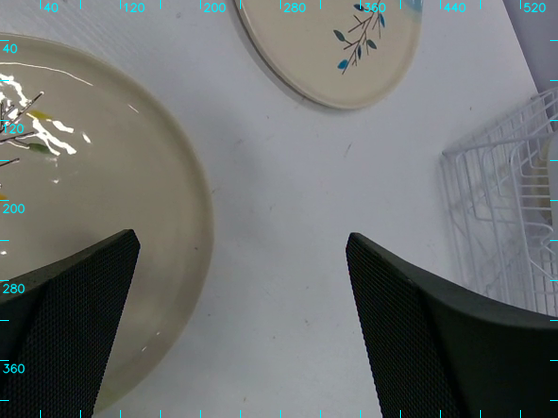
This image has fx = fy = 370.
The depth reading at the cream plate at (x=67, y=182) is 0.20 m.
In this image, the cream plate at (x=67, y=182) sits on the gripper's left.
